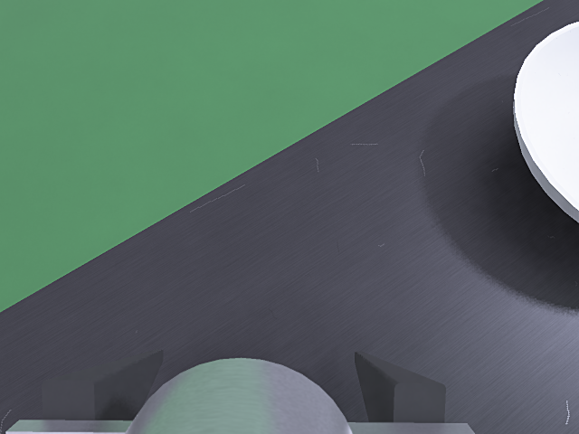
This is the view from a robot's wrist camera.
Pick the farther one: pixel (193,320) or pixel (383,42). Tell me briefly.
Farther: pixel (383,42)
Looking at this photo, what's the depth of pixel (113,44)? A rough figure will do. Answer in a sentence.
It's about 27 centimeters away.
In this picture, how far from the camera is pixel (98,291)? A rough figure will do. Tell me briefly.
20 centimeters.
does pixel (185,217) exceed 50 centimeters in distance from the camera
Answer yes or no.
No
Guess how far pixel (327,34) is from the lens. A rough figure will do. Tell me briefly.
Maybe 27 centimeters.
